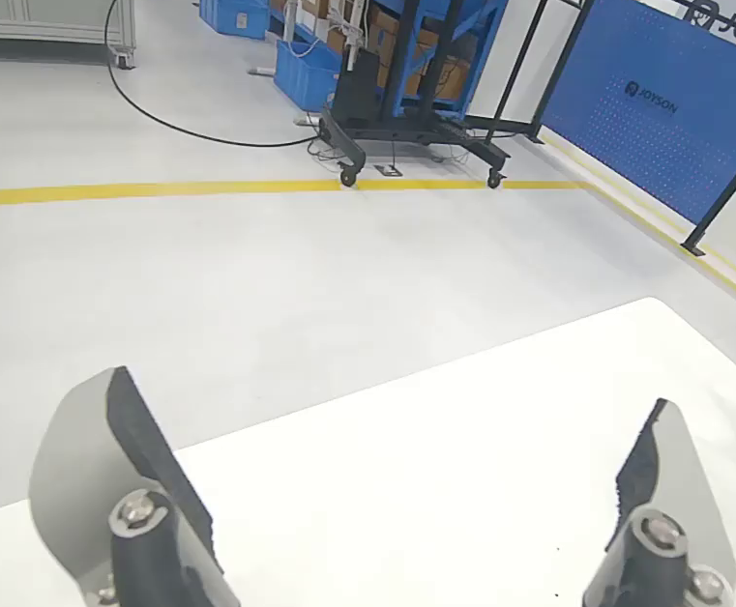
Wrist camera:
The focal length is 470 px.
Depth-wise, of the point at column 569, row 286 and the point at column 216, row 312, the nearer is the point at column 216, row 312.
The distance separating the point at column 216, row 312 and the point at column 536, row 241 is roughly 1.65m.
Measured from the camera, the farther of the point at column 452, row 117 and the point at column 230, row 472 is the point at column 452, row 117.
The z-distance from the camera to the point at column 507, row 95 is 3.28m.
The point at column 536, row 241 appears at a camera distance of 2.34m.
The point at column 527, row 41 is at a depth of 3.05m.
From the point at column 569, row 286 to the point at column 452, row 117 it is 1.53m.
